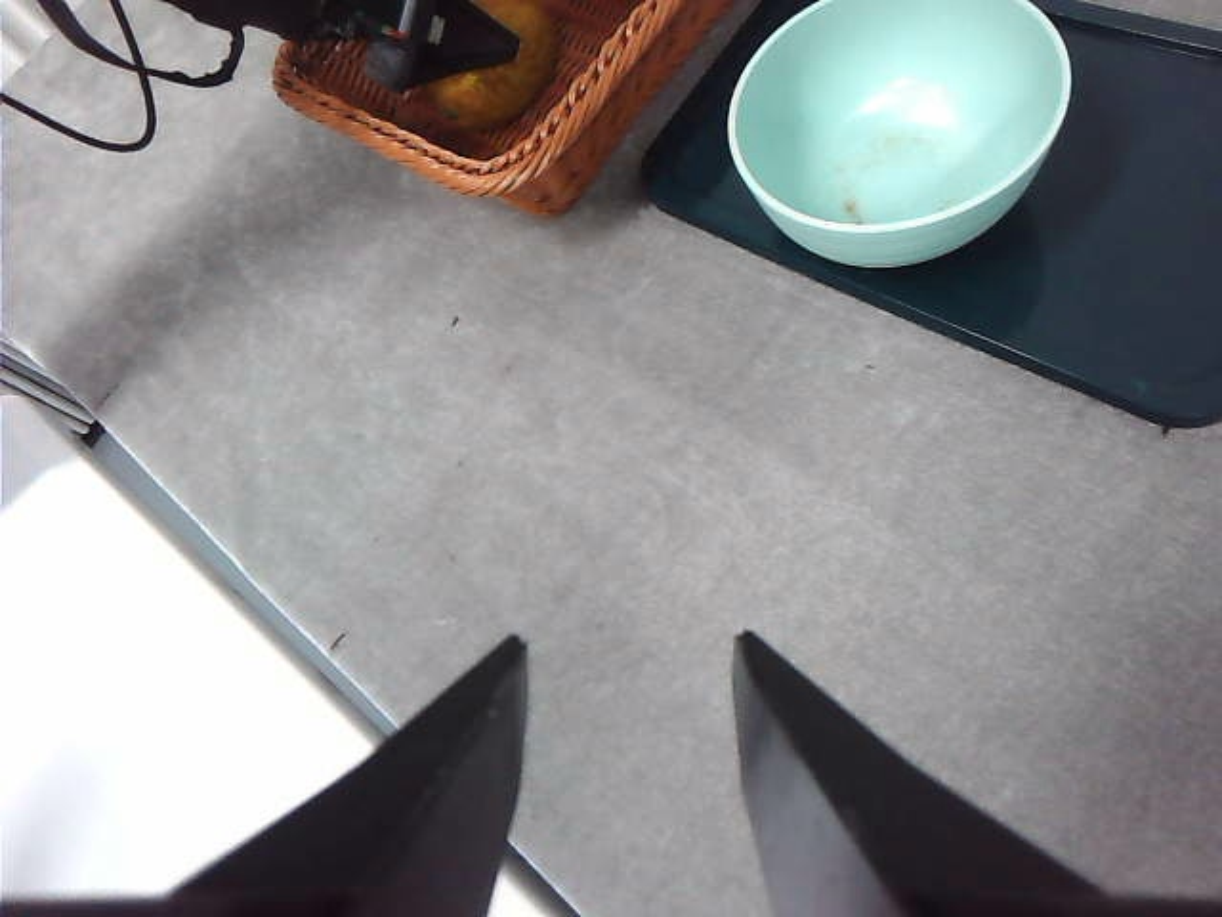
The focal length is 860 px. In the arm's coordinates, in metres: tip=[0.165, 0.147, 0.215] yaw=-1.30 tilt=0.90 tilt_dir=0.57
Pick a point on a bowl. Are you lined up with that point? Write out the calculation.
Bowl: at (898, 115)
Going straight down, the gripper lands at: (829, 803)
Offset right in the picture ≈ 0.058 m
Offset up in the picture ≈ 0.273 m
Picture right, in the arm's axes = (cos(yaw), sin(yaw)) = (cos(-1.30), sin(-1.30)) = (0.267, -0.964)
Picture up, in the arm's axes = (-sin(yaw), cos(yaw)) = (0.964, 0.267)
Move = offset right × picture right + offset up × picture up = 0.058 × (0.267, -0.964) + 0.273 × (0.964, 0.267) = (0.279, 0.017) m
Goal = tip + move = (0.165, 0.147) + (0.279, 0.017) = (0.444, 0.164) m
Distance to move = √(0.279² + 0.017²) = 0.280 m
Lined up (within 0.02 m)? 0.280 ≥ 0.02, so no
